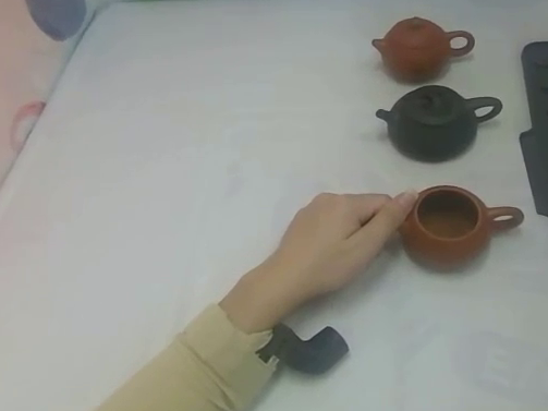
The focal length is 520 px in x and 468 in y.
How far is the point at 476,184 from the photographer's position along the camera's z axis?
49.6cm

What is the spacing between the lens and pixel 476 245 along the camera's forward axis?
1.433 ft

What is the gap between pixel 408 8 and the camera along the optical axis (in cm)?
65.9

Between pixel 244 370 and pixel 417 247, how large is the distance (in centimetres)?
17.4

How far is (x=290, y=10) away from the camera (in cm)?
69.6

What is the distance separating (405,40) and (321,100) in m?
0.123

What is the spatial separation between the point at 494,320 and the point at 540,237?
0.096m

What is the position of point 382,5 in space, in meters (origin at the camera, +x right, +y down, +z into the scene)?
(0.147, -0.302, 0.670)

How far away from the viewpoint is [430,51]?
556 mm

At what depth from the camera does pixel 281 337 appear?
42.1 cm

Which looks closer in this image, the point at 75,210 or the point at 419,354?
the point at 419,354

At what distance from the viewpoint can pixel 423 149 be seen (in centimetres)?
51.7

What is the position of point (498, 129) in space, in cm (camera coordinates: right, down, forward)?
(23.8, -8.7, 52.1)

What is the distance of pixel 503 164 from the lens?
501 millimetres

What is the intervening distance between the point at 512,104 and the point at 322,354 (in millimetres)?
351

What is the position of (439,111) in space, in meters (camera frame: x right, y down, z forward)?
(0.163, -0.101, 0.489)

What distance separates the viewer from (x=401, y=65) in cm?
57.2

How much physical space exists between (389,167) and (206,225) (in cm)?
19.1

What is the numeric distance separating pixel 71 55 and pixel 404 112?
0.454m
